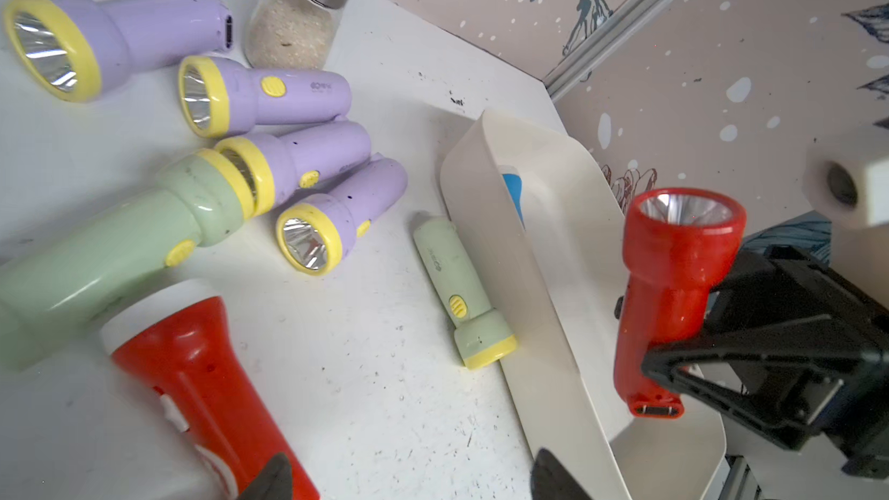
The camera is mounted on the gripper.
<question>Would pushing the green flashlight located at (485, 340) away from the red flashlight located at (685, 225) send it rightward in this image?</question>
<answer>no</answer>
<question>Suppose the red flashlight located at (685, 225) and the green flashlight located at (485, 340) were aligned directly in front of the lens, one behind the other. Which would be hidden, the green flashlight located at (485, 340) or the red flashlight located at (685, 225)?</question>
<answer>the green flashlight</answer>
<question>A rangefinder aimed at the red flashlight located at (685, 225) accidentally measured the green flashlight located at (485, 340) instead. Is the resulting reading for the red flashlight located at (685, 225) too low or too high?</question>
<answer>too high</answer>
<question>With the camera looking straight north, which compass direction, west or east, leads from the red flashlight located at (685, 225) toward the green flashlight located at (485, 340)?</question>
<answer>west</answer>
